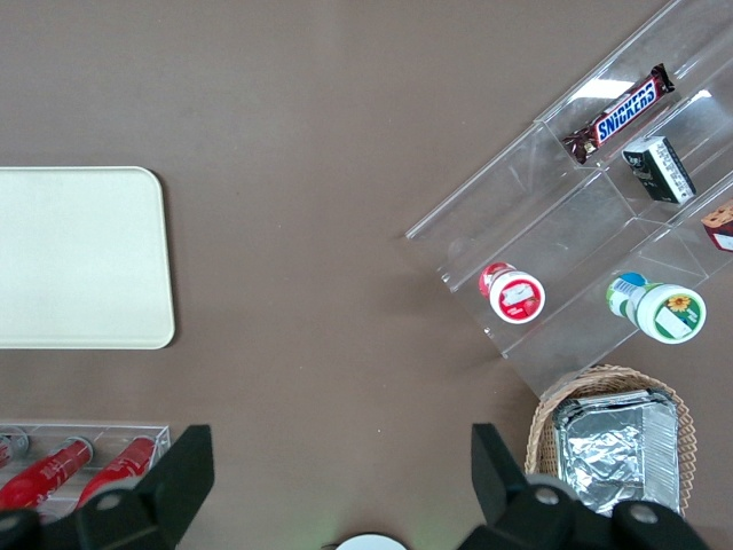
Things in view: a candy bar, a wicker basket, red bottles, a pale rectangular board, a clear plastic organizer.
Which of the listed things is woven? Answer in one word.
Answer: Basket
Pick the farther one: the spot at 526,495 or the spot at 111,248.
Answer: spot at 111,248
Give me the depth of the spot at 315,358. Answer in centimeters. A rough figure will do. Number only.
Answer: 64
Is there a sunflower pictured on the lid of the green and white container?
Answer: Yes, there is.
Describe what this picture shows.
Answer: A brown surface seen from above holds a pale rectangular board or tray, clear plastic holders with snacks, tubs and red bottles, and a wicker basket with a foil-wrapped item, with black gripper parts along the bottom edge.
